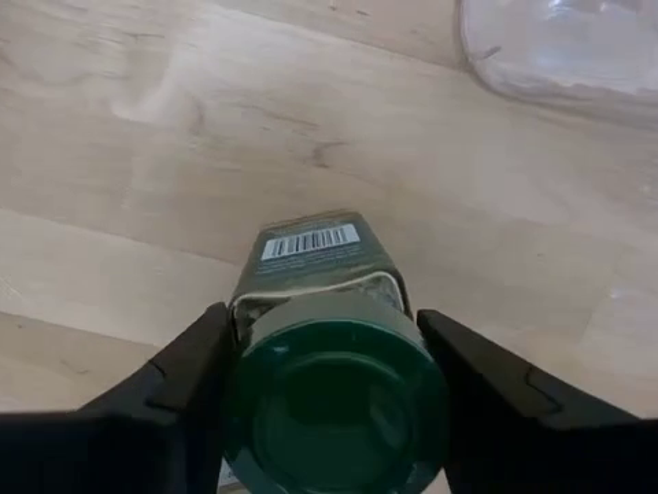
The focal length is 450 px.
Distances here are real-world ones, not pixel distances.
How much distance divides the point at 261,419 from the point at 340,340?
0.019 metres

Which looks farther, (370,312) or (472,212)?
(472,212)

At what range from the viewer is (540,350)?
0.686ft

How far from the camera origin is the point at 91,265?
178mm

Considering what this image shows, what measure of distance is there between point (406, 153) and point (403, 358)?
0.116 metres

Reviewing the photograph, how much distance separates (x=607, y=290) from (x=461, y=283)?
0.064 metres

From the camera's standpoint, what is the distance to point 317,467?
0.258 feet

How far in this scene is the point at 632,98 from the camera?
17.9 centimetres

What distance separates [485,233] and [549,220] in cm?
2.6

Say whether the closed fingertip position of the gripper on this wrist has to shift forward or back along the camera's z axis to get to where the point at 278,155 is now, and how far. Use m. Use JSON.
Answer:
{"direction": "forward", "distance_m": 0.063}

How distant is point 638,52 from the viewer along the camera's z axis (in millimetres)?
174

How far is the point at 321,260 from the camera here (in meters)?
0.110

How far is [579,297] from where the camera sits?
20.3 cm

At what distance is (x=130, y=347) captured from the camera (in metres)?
0.191

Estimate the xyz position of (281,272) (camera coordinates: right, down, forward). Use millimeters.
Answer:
(-11, 6, 106)

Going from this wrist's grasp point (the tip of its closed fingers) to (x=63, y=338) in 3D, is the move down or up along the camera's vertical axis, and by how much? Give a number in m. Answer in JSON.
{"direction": "down", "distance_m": 0.021}

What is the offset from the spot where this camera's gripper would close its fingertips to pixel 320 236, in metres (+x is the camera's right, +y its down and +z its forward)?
(-0.003, -0.022, 0.020)

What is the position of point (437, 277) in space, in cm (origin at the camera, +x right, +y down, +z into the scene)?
(4.6, 1.3, 19.4)

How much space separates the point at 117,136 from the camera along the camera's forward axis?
0.541ft

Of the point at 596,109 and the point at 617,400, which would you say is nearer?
the point at 596,109

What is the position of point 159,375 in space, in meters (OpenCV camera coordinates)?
(-0.027, 0.020, 0.067)

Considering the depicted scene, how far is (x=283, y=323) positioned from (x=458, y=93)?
13.1 centimetres

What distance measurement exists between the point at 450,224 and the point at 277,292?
0.113 m

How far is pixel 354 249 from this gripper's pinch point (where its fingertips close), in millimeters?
20

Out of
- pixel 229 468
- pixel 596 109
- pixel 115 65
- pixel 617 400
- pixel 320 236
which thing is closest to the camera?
pixel 229 468

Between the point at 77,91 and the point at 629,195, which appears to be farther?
the point at 629,195

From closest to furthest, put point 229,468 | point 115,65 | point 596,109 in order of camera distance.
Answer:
point 229,468 → point 115,65 → point 596,109
